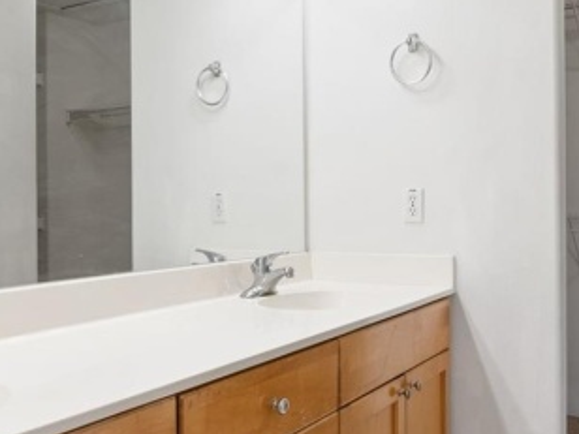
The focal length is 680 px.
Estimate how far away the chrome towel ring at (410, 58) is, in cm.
222.7
